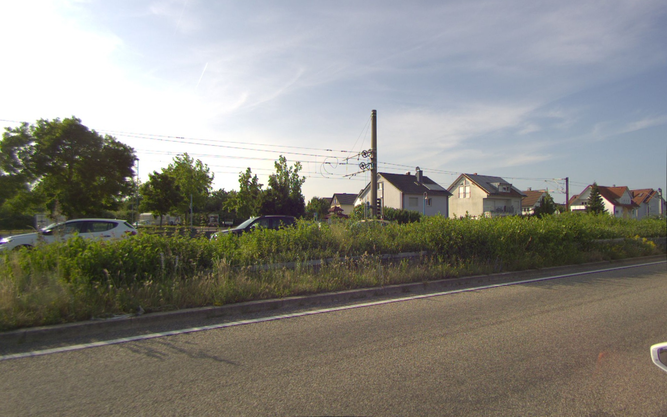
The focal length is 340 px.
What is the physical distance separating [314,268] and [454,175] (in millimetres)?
67171

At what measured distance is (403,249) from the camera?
310 inches

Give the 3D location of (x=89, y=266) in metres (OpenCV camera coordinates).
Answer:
(-3.54, 0.76, 4.90)

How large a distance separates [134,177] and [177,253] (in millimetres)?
29014

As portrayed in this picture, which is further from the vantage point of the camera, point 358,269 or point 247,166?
point 247,166

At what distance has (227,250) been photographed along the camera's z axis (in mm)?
6477

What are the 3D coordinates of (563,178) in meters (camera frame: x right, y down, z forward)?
(28.96, -3.92, 43.50)

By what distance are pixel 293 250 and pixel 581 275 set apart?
22.7 ft

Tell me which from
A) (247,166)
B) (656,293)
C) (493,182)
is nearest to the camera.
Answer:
(656,293)

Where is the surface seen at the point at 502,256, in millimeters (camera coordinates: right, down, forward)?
(4204, 1104, 8614)

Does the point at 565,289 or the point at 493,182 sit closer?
the point at 565,289

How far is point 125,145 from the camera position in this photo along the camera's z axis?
94.4ft

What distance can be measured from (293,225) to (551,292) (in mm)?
5644

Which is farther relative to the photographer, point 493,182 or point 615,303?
point 493,182

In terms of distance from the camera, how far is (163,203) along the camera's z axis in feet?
125

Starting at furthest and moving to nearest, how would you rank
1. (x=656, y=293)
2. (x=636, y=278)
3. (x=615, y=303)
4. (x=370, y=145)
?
(x=370, y=145), (x=636, y=278), (x=656, y=293), (x=615, y=303)

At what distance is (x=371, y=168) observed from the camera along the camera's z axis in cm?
2698

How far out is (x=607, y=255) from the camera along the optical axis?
11140 millimetres

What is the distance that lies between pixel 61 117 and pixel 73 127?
1.55 m

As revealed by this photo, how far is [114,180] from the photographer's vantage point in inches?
1049

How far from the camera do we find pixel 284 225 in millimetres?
8777

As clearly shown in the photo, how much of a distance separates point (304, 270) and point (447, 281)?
3.03 m

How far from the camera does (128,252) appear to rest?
5.33 m
